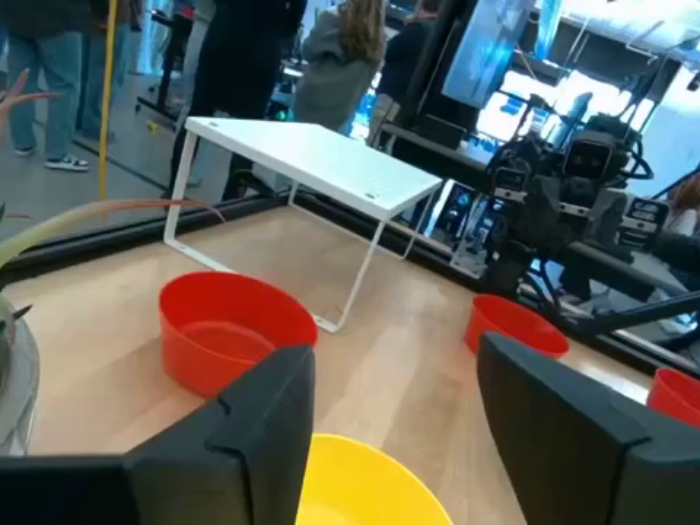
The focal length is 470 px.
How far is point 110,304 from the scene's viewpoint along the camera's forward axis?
1.236ft

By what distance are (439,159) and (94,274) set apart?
2.834ft

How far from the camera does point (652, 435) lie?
0.060 meters

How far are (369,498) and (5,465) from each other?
0.259 metres

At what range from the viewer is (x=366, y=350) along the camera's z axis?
0.459m

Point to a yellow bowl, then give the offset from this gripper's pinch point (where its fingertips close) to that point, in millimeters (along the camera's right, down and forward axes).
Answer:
(374, 481), offset (4, 103, 154)

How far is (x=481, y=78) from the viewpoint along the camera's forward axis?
1163 millimetres

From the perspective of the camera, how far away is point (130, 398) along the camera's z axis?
29.9 cm

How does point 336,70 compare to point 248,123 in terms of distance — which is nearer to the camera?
point 248,123

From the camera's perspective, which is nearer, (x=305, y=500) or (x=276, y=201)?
(x=305, y=500)

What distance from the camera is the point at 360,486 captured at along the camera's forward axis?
0.264m

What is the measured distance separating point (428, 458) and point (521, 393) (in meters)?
0.295

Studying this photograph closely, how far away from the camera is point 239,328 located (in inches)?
15.81

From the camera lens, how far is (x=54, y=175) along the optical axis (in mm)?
2388

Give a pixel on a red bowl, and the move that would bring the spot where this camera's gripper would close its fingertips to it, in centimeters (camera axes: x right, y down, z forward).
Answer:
[235, 328], offset (-10.7, 3.6, 29.1)

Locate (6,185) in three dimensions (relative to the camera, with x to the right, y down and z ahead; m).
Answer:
(-1.539, -0.343, 2.094)

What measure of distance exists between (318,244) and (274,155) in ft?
0.793

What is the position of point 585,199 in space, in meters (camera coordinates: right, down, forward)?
(0.256, -0.069, 0.513)

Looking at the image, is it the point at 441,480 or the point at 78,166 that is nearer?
the point at 441,480

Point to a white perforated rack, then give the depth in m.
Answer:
[314, 165], 0.465 m
